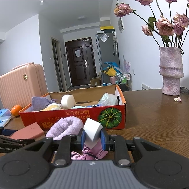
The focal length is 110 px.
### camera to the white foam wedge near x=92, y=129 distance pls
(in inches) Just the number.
4.9

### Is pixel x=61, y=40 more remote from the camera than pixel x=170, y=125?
yes

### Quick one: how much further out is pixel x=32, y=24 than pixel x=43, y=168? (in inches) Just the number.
82.4

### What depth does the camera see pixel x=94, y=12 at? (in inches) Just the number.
110.3

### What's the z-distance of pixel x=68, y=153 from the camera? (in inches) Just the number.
2.5

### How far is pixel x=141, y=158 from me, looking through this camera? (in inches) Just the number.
2.3

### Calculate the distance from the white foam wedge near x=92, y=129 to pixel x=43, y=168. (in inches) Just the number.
3.3

